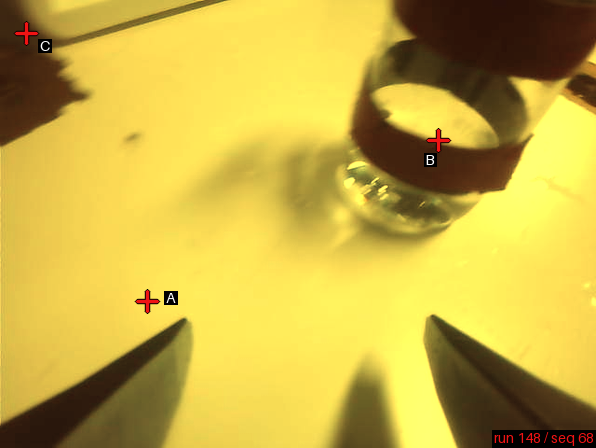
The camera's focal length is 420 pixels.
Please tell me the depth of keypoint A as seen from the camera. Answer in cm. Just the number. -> 15.0
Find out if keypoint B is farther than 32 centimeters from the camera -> nope
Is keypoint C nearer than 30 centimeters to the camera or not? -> yep
